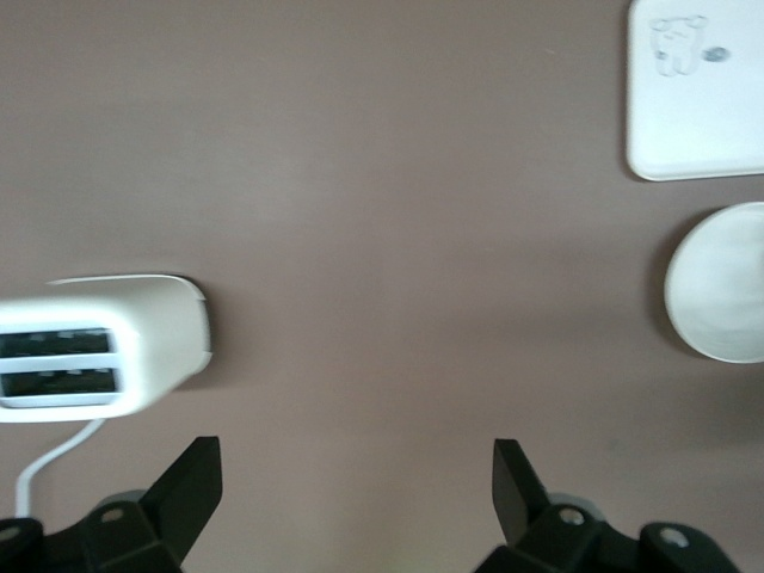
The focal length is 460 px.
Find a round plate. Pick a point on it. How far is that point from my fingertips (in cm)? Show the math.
Where the fingertips would meet: pixel (356, 466), depth: about 16.4 cm
Round plate: pixel (721, 300), depth: about 58.9 cm
Ahead = object depth - fingertip depth = 58.9 - 16.4 = 42.5 cm
Right of the fingertips: about 44.2 cm
Down from the fingertips: about -5.1 cm
Straight-line distance = sqrt(ahead^2 + right^2 + down^2) = sqrt(42.5^2 + 44.2^2 + (-5.1)^2) = 61.5 cm
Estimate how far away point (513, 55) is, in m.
0.547
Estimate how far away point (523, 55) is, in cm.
54.7
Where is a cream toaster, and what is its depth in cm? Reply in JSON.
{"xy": [108, 346], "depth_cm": 48.1}
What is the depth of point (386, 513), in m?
0.652
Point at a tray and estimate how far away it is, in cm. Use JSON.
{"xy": [692, 108], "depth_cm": 54.9}
